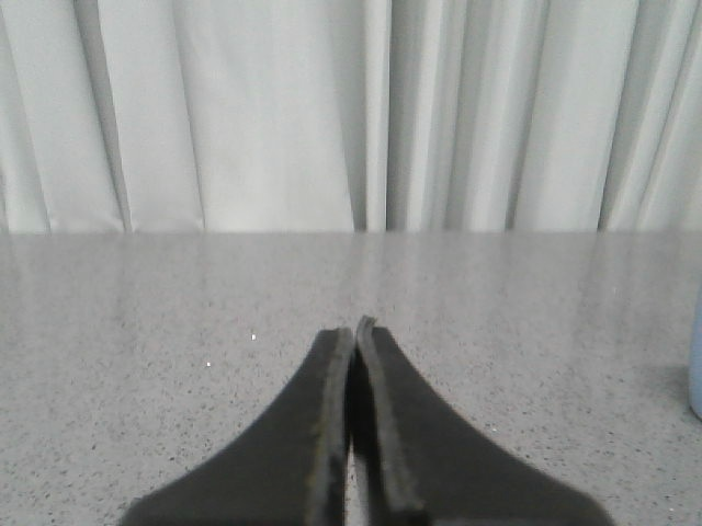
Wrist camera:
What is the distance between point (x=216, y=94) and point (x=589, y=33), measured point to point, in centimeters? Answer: They're about 47.7 centimeters apart.
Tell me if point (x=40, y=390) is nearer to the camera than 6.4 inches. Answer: No.
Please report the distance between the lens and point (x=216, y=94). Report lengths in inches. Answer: It's about 25.6 inches away.
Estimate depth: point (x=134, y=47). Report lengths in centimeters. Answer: Around 60.3 centimeters.
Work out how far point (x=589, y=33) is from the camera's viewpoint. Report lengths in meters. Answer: It's about 0.693 meters away.
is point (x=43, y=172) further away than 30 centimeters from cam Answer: Yes.
